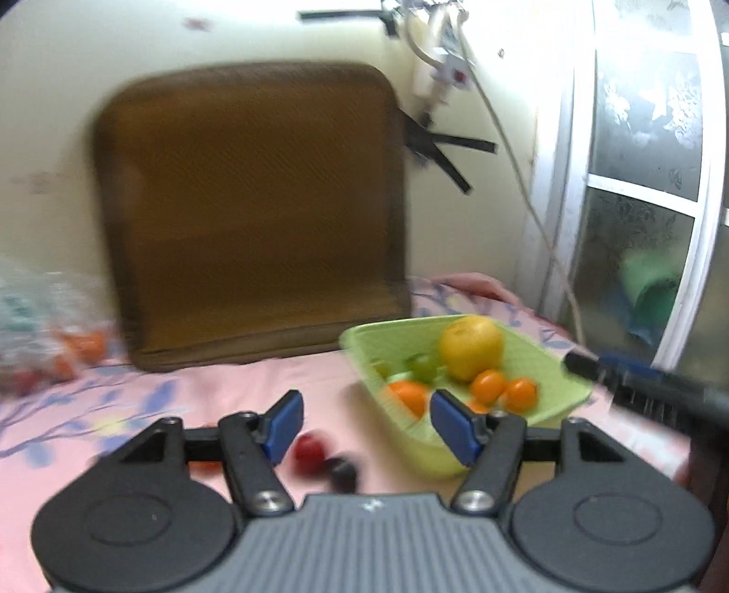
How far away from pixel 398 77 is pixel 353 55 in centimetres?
6.7

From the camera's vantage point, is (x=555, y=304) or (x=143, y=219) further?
(x=555, y=304)

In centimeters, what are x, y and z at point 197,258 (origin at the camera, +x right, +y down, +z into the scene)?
(-18.7, -4.4, 35.6)

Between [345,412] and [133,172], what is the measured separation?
1.068 ft

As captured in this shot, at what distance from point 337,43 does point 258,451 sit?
1.446 feet

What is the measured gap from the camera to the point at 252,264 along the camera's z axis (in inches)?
15.12

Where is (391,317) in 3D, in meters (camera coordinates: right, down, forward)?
(0.033, 0.027, 0.437)

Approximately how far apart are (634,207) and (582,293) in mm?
188

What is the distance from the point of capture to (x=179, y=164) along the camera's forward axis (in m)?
0.313

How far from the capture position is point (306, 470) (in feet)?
0.655

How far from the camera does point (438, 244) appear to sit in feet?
1.672

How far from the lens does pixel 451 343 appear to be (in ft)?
1.007

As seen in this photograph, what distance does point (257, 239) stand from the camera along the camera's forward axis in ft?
1.238

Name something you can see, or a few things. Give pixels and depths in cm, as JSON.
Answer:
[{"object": "pink sheet", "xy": [130, 416], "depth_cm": 23.3}, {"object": "red tomato", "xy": [310, 450], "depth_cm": 20.1}]

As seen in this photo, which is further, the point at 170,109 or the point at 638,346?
the point at 638,346

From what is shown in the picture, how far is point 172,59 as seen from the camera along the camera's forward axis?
275 mm

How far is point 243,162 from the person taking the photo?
0.342m

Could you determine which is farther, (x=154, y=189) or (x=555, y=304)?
(x=555, y=304)
